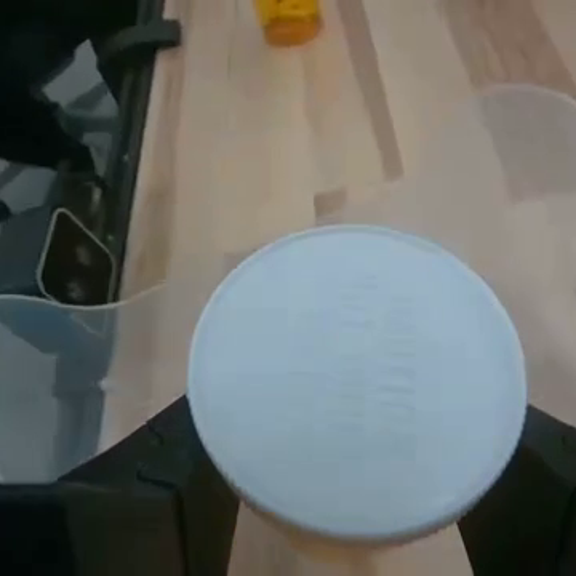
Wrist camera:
<question>Is it true that the bottle at <285, 23> is closer to the camera than the white cap at <357, 373>?</question>
<answer>no</answer>
<question>Looking from the bottom of the picture upward, is the white cap at <357, 373> seen later than the bottle at <285, 23>?</question>
<answer>no</answer>
